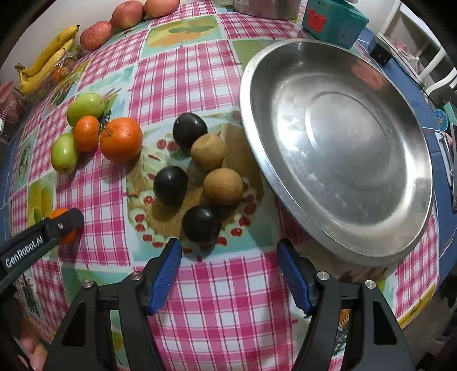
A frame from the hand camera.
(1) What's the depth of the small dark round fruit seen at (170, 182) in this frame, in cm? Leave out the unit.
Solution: 11.1
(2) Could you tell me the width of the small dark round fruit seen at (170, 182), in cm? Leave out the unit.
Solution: 2.4
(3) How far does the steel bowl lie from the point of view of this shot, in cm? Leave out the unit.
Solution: 13.4
